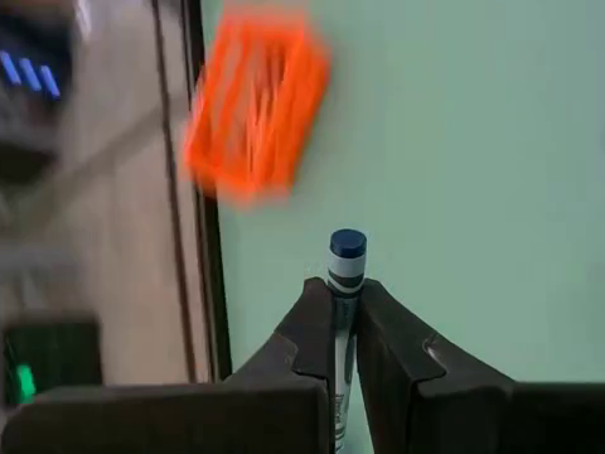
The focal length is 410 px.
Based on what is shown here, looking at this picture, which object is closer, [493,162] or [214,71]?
[493,162]

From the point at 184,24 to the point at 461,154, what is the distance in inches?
17.28

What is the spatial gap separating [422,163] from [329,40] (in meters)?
0.173

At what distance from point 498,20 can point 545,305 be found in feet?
0.675

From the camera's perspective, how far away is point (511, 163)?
27.6 centimetres

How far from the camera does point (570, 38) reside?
0.861 feet

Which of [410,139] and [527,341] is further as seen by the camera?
[410,139]

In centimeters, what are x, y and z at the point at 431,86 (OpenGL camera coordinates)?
(10.3, 11.2, -32.4)

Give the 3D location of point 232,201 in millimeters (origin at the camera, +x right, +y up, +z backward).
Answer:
(-80, 30, -471)

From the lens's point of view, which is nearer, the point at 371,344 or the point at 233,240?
the point at 371,344

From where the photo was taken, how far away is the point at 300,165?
0.408 meters

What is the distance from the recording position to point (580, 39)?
258 mm

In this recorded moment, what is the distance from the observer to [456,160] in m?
0.301

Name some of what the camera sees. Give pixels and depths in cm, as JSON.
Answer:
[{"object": "blue crayon", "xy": [344, 270], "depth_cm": 9.1}]

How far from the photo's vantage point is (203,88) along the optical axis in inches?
15.91

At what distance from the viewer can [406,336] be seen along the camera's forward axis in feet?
0.239

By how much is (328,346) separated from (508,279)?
235 millimetres

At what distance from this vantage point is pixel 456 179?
0.299m
